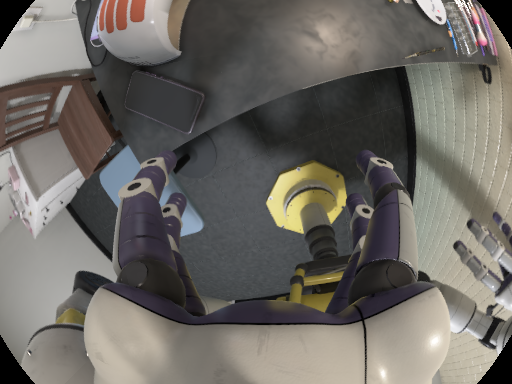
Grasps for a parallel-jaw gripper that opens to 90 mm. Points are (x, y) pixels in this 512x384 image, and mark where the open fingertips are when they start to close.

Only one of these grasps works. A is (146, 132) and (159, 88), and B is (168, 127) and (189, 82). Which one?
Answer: B

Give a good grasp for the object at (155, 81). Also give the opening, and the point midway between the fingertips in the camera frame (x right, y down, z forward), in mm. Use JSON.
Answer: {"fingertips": [[155, 122], [170, 76]], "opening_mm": 90, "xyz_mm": [-166, -162, 251]}

